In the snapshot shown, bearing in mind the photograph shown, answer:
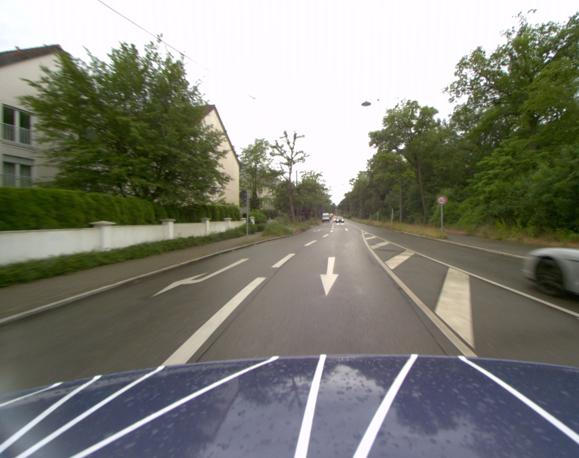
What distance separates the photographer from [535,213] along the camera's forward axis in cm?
1538

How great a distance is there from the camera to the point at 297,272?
835 cm

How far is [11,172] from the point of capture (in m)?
16.9

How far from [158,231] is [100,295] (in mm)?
7365

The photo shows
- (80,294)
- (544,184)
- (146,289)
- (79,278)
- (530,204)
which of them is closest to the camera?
(80,294)

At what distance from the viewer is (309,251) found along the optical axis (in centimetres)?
1276

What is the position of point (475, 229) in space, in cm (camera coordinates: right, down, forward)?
(1470, 0, 1951)

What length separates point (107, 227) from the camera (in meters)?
10.4

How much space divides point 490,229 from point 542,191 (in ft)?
19.6

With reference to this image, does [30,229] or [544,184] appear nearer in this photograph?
[30,229]

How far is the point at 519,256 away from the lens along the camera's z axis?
944 centimetres

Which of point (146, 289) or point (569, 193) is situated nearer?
point (146, 289)

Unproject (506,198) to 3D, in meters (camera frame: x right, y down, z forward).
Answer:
(15.59, -2.20, 17.33)

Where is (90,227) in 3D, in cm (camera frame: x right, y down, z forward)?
(-670, -9, 1027)

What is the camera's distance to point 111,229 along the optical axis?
36.1 ft

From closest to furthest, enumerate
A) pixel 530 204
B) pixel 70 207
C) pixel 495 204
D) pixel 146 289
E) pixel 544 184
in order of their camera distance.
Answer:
pixel 146 289
pixel 70 207
pixel 544 184
pixel 530 204
pixel 495 204

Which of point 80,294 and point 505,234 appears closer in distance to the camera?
point 80,294

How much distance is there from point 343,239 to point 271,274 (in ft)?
33.1

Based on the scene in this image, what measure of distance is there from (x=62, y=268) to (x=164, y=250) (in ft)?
14.6

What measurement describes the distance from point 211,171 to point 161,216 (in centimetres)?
464

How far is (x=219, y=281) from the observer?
768 centimetres

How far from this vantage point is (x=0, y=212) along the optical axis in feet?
25.9

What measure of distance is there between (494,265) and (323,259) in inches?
226
